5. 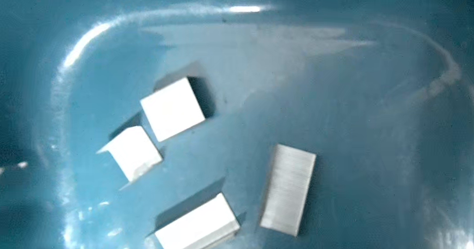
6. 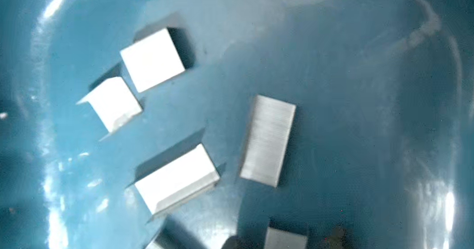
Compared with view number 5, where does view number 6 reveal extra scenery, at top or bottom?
Bottom

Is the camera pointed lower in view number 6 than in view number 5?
Yes

